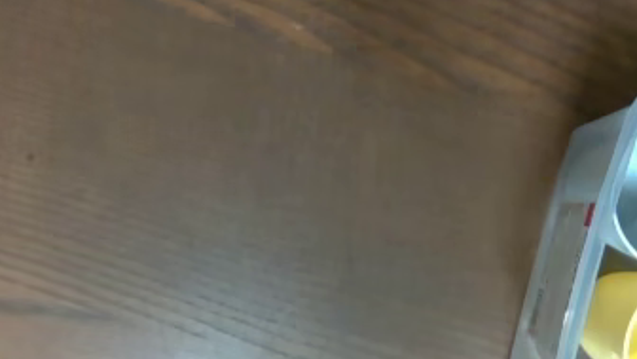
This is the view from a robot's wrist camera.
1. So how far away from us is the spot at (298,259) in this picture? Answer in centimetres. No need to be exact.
roughly 36 cm
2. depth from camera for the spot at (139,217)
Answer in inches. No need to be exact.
roughly 14 in
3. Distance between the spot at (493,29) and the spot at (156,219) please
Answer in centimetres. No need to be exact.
roughly 23 cm
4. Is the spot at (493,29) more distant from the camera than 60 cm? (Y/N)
N
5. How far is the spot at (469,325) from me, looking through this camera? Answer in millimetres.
roughly 365 mm
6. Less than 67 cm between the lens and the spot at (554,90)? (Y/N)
Y
